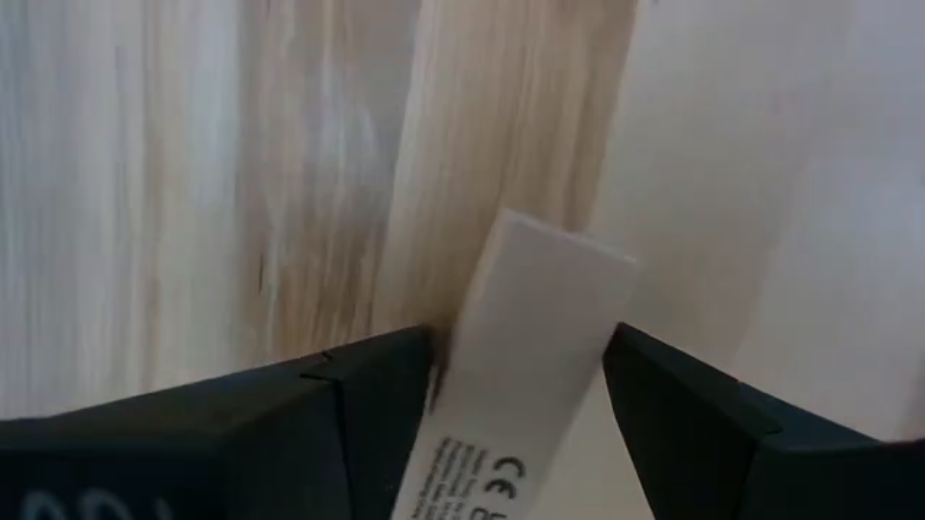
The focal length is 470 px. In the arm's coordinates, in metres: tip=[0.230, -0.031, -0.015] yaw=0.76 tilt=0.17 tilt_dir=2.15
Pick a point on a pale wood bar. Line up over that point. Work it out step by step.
Pale wood bar: pixel (528, 360)
Where the gripper would land: (510, 345)
Gap right in the image ≈ 0.001 m
Gap up in the image ≈ 0.003 m
Image right, in the arm's axes = (cos(yaw), sin(yaw)) = (cos(0.76), sin(0.76)) = (0.725, 0.689)
Image up, in the arm's axes = (-sin(yaw), cos(yaw)) = (-0.689, 0.725)
Move = gap right × image right + gap up × image up = 0.001 × (0.725, 0.689) + 0.003 × (-0.689, 0.725) = (-0.001, 0.003) m
New position = tip + move = (0.230, -0.031) + (-0.001, 0.003) = (0.229, -0.028) m
Length of the move = √((-0.001)² + 0.003²) = 0.003 m
Lined up to begin with (within 0.02 m)? 0.003 < 0.02, so yes
